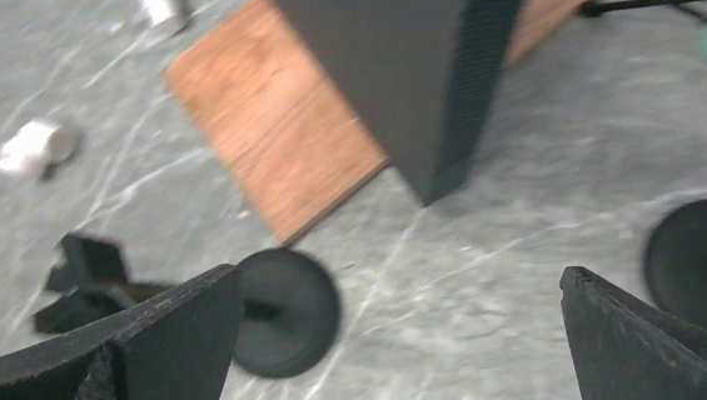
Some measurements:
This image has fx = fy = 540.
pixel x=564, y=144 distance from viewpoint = 17.4 in
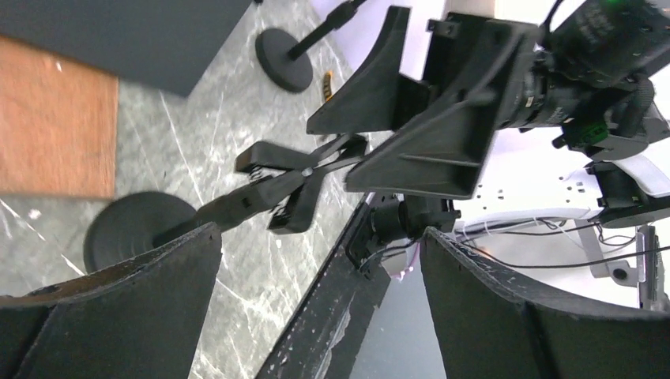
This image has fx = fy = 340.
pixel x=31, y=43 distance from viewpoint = 10.8 in
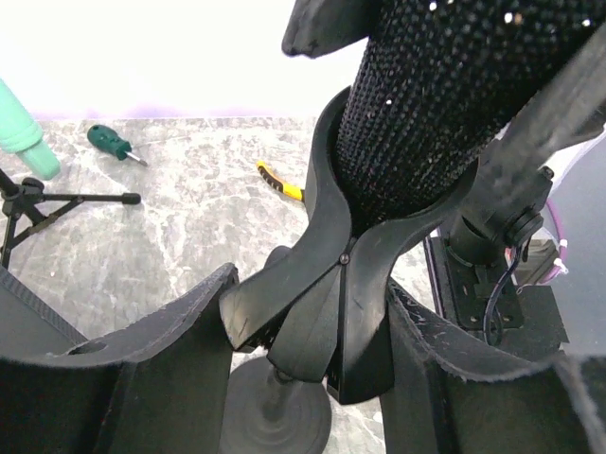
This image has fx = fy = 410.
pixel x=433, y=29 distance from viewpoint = 2.9 in
